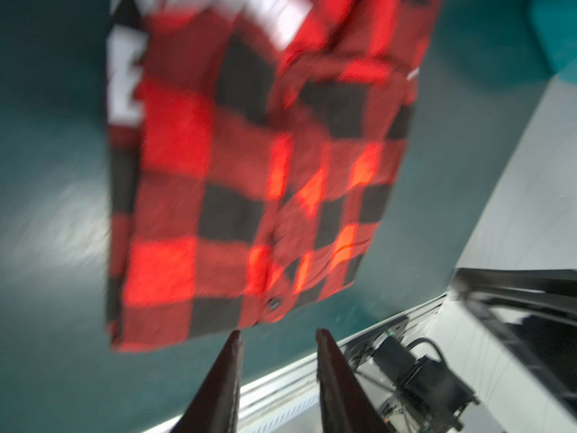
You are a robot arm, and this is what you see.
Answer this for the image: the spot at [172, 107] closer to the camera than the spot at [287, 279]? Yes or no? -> yes
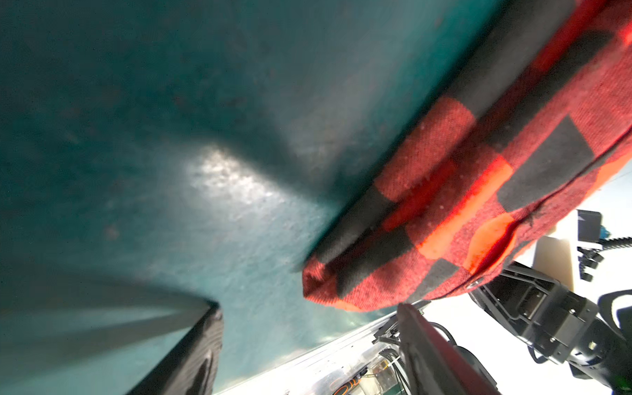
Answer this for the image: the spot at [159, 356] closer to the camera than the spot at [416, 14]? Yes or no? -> no
